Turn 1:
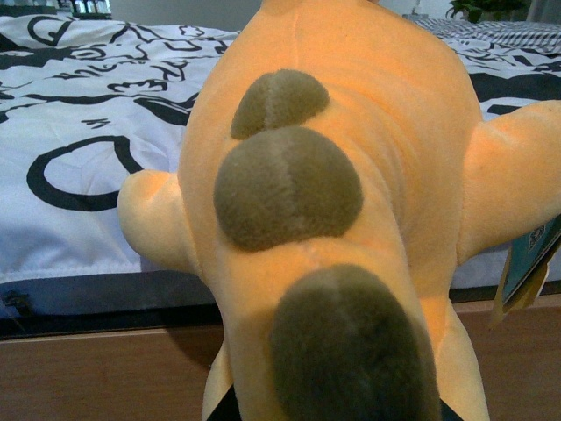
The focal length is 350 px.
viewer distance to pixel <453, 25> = 1283 mm
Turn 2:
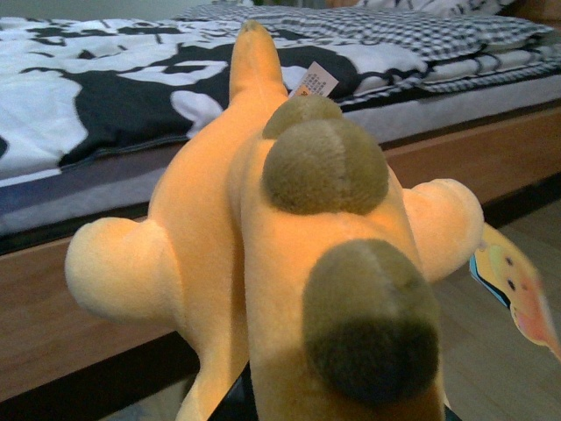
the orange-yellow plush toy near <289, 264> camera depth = 61 mm
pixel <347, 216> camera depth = 63 mm
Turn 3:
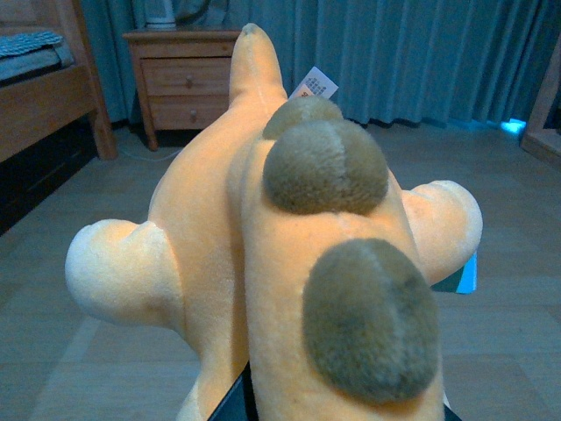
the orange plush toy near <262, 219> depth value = 72 mm
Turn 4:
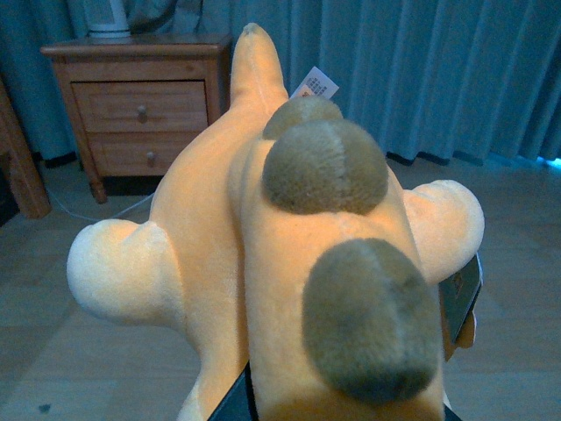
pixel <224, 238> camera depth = 121 mm
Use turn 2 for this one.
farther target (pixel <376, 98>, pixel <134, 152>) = pixel <376, 98>
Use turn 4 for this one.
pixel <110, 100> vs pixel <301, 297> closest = pixel <301, 297>
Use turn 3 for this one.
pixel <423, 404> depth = 60 mm
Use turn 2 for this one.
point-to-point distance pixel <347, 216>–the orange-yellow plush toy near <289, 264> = 14 mm
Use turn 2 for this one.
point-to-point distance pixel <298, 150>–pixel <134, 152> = 265 mm
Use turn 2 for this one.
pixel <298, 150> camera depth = 64 mm
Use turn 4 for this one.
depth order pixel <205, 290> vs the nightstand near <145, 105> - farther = the nightstand near <145, 105>
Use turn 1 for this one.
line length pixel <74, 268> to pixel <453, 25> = 1515 mm
